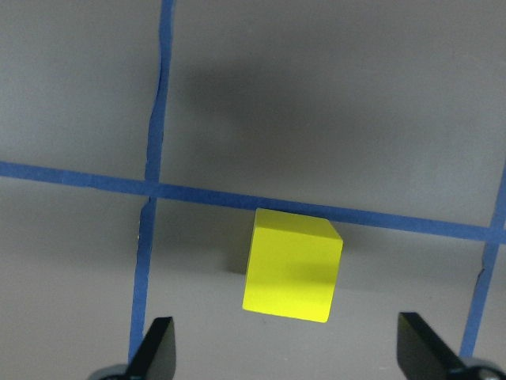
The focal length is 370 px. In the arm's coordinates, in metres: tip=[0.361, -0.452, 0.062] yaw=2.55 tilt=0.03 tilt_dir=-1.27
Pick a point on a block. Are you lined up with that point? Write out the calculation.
Block: pixel (296, 248)
Where the gripper would land: (280, 295)
Error right in the picture ≈ 0.008 m
Error up in the picture ≈ 0.024 m
Picture right, in the arm's axes = (cos(yaw), sin(yaw)) = (cos(2.55), sin(2.55)) = (-0.830, 0.558)
Picture up, in the arm's axes = (-sin(yaw), cos(yaw)) = (-0.558, -0.830)
Move = error right × picture right + error up × picture up = 0.008 × (-0.830, 0.558) + 0.024 × (-0.558, -0.830) = (-0.020, -0.015) m
Target = tip + move = (0.361, -0.452) + (-0.020, -0.015) = (0.341, -0.467) m
Distance to move = √((-0.020)² + (-0.015)²) = 0.025 m
Lined up (within 0.02 m)? 0.025 ≥ 0.02, so no
